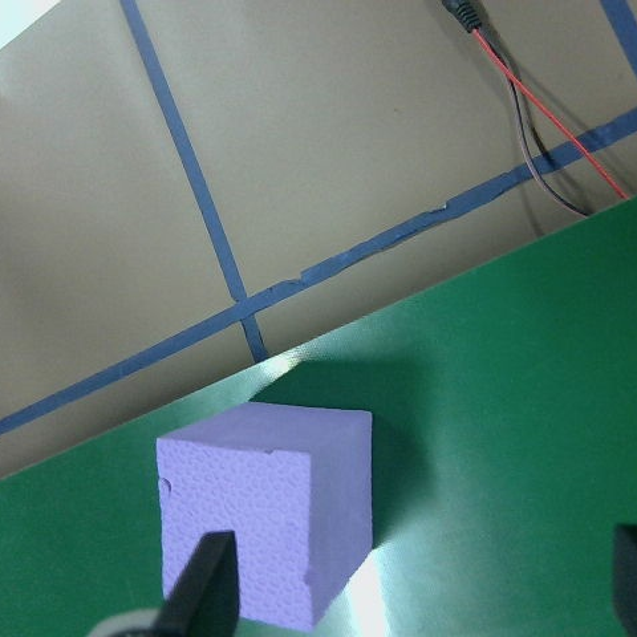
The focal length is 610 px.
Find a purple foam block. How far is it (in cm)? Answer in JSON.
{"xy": [267, 526], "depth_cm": 21.1}
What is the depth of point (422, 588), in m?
0.248
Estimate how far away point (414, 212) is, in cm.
31.9
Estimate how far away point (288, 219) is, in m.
0.345
